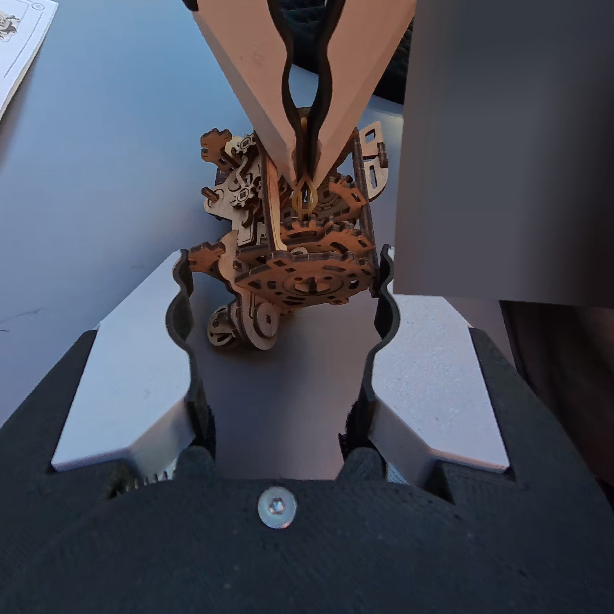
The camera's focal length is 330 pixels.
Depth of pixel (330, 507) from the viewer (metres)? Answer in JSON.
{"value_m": 0.053}
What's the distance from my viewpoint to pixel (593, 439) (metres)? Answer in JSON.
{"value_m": 0.232}
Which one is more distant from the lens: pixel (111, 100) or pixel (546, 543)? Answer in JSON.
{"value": "pixel (111, 100)"}
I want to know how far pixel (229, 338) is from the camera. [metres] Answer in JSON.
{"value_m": 0.141}
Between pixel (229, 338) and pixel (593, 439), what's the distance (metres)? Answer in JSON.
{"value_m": 0.244}
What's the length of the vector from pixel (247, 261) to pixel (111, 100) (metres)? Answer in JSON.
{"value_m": 0.145}
